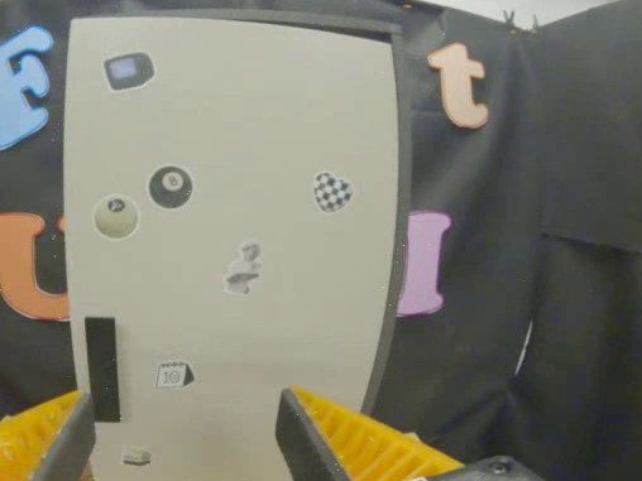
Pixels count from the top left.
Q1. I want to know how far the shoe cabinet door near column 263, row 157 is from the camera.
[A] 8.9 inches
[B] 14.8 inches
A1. B

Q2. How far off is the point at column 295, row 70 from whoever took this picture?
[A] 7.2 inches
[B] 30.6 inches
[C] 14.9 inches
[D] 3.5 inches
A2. C

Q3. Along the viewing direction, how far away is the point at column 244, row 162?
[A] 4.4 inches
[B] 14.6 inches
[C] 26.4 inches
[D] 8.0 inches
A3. B

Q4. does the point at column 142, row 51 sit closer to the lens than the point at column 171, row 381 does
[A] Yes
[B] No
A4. A

